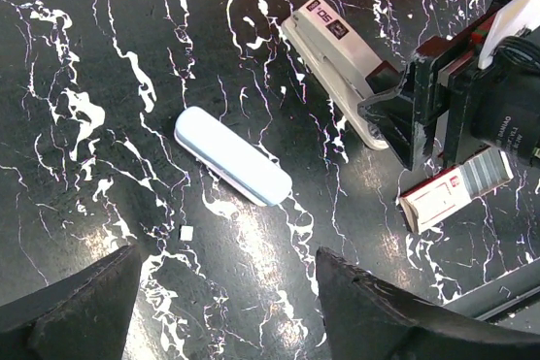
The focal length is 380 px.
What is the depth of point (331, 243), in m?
0.361
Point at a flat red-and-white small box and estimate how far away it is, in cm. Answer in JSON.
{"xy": [455, 188], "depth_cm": 37.4}
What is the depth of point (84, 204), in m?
0.314
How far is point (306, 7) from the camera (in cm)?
31.6
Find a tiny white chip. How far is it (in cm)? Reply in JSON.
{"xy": [187, 230], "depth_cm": 32.9}
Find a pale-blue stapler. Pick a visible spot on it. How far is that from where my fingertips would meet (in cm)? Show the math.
Where the fingertips would meet: pixel (225, 255), depth: about 14.9 cm
Pale-blue stapler: pixel (231, 155), depth: about 29.3 cm
Ahead = object depth - fingertip depth = 29.3 - 14.9 = 14.4 cm
Right of the fingertips: about 0.3 cm
Down from the fingertips: about -5.8 cm
Total distance = sqrt(ahead^2 + right^2 + down^2) = sqrt(14.4^2 + 0.3^2 + (-5.8)^2) = 15.5 cm
